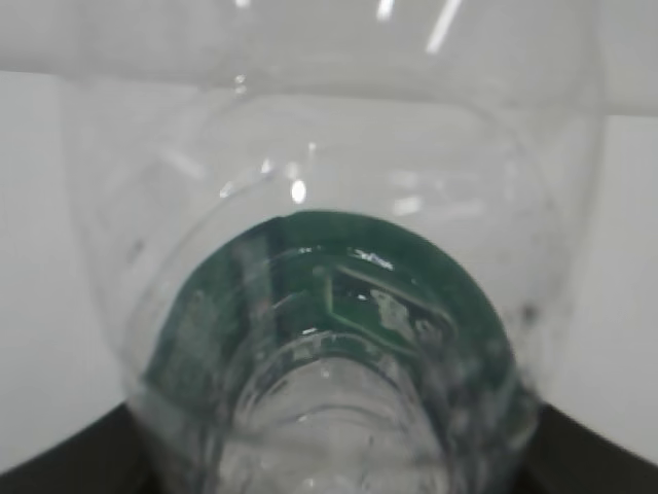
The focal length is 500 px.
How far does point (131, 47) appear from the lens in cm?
38.9

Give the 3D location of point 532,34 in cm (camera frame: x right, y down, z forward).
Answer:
(14.5, -14.0, 36.7)

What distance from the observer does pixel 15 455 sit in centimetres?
17.2

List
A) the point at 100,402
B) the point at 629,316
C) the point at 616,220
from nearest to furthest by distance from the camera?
the point at 100,402
the point at 629,316
the point at 616,220

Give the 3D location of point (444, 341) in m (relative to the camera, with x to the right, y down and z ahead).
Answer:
(0.023, 0.023, 0.104)

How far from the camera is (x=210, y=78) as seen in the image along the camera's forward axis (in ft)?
1.302

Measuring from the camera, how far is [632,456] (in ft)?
0.217

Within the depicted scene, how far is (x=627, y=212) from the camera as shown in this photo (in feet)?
0.970

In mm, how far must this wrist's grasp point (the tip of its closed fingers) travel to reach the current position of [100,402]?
115

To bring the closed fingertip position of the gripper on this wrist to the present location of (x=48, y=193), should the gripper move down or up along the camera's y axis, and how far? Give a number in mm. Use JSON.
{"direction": "up", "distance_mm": 45}

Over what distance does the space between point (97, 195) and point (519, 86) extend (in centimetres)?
30.9

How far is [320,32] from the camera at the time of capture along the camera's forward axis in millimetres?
382

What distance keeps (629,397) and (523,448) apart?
0.536 feet

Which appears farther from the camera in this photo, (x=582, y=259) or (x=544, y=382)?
(x=582, y=259)

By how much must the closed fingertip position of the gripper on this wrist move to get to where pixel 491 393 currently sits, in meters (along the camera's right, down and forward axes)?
(0.028, 0.003, -0.035)

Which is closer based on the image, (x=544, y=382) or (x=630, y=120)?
(x=544, y=382)

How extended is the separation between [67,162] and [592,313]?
30.3cm

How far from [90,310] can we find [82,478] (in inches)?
7.02

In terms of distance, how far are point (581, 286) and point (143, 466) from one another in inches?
9.20

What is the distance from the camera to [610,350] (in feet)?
0.712

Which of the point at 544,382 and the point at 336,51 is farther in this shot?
the point at 336,51

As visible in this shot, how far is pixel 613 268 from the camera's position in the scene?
258mm

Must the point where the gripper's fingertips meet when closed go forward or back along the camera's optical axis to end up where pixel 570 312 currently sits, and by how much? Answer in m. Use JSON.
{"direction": "forward", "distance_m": 0.113}

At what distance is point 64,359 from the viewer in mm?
202

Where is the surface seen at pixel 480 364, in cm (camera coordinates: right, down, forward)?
(2.9, 2.6, 9.7)

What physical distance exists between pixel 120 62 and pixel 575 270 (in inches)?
13.86

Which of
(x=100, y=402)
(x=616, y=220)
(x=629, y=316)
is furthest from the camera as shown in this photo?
(x=616, y=220)
